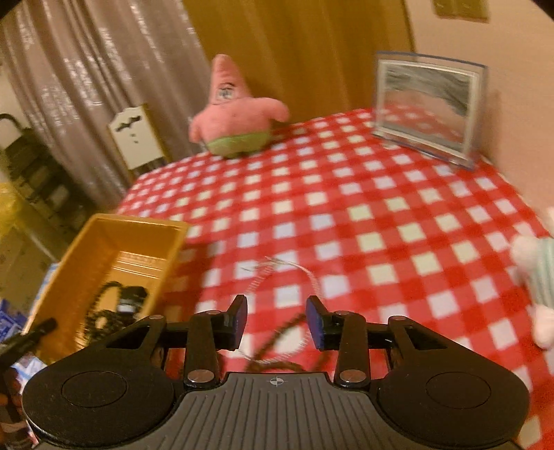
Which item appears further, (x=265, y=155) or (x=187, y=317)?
(x=265, y=155)

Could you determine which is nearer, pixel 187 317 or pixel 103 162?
pixel 187 317

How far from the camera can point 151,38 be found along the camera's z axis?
101.3 centimetres

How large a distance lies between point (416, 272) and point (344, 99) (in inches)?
20.08

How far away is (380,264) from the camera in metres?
0.279

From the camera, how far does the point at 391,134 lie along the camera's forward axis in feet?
1.398

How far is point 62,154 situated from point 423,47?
2.433 m

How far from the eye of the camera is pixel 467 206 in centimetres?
28.6

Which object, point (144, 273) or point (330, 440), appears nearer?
point (330, 440)

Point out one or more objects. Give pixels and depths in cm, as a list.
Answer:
- checked tablecloth (381, 215): 33.1 cm

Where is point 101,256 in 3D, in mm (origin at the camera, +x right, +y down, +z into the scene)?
(-317, 30, 392)

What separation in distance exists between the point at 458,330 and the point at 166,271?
0.341 metres

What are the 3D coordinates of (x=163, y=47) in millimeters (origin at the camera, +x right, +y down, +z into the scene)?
(-647, -1101, 1080)

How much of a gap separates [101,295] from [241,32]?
2.028 ft

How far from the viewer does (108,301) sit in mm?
346

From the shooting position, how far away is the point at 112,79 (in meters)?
1.143

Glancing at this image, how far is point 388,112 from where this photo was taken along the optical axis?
1.340 ft

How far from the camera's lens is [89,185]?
178.0 centimetres
